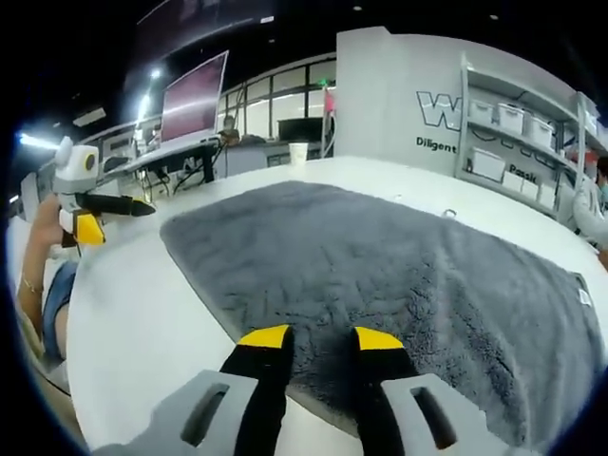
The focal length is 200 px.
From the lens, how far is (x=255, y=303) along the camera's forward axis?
0.145 meters

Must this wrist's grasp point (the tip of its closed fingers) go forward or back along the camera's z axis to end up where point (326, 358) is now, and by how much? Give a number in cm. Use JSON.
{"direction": "back", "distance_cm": 2.2}

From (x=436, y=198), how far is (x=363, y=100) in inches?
96.70

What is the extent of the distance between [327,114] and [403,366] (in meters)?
2.808

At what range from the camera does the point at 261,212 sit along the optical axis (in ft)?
0.974

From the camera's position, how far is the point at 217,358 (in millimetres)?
103

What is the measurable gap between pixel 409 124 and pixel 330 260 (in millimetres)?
2634

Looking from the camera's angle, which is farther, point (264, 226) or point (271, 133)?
point (271, 133)

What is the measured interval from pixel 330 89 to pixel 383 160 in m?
1.248

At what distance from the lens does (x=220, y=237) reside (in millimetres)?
230

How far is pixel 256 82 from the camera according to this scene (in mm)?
3751

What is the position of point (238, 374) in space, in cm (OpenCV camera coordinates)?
(-3.0, 5.5, 6.2)

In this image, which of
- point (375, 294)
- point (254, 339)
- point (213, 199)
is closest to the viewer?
point (254, 339)

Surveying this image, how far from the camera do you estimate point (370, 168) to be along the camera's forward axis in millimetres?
722

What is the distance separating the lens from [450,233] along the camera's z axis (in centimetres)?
24.4

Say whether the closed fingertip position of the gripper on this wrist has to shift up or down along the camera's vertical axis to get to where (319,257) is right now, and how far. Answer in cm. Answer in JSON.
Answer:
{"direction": "up", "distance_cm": 3.4}

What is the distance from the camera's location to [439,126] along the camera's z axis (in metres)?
1.846

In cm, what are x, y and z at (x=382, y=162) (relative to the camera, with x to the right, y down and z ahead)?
(33.2, -36.2, 90.0)

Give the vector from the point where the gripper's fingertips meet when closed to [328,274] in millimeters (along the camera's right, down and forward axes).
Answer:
(1, -22, 48)

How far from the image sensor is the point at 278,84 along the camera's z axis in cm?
344.5

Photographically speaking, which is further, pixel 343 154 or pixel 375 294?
pixel 343 154

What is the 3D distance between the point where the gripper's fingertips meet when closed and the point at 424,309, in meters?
0.074

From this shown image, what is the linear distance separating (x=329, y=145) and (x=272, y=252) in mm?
2665

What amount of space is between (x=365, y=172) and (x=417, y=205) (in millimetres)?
321

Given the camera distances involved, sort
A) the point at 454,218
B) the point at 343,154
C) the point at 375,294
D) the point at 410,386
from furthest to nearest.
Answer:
1. the point at 343,154
2. the point at 454,218
3. the point at 375,294
4. the point at 410,386

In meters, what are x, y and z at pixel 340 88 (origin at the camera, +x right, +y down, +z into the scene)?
(0.354, -2.022, 2.188)

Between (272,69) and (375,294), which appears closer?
(375,294)
